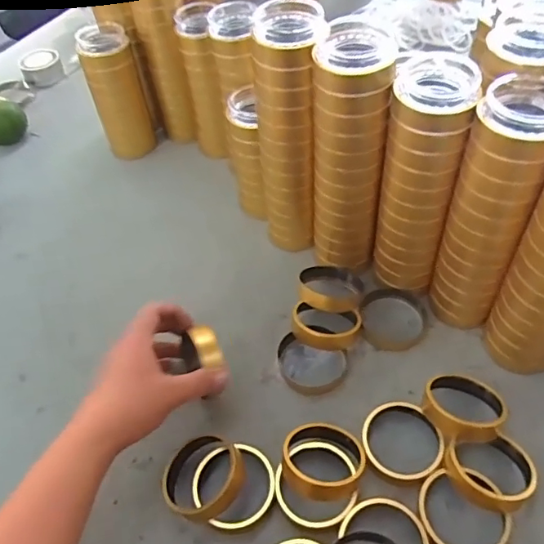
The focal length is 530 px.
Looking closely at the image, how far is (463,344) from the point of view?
534 millimetres

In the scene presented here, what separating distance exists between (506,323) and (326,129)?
24.3 cm

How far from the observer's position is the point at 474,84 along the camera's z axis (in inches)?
16.39

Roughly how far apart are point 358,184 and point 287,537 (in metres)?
0.320

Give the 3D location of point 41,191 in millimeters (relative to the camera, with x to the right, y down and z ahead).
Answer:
(-335, -117, 762)

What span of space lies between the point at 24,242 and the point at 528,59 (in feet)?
2.010

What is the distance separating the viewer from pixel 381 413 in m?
0.478

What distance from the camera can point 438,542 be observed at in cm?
41.4

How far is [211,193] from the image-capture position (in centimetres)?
76.1

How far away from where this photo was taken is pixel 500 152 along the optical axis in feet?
1.296

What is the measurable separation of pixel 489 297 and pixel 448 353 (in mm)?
70

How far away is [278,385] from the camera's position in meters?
0.517

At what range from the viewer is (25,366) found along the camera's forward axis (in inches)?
21.85

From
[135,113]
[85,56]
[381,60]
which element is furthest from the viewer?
[135,113]

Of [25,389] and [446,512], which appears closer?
[446,512]

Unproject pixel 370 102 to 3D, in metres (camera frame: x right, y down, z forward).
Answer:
(0.083, -0.144, 0.445)

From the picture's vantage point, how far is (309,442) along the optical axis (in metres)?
0.464

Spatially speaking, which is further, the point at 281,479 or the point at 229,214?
the point at 229,214

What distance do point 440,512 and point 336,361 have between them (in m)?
0.164

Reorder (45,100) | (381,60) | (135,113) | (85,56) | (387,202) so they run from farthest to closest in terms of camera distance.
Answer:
(45,100) > (135,113) > (85,56) > (387,202) > (381,60)

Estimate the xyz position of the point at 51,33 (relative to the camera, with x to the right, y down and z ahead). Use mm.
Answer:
(-436, -472, 1041)

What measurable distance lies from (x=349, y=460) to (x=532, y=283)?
8.45 inches

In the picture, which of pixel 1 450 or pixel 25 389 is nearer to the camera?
pixel 1 450
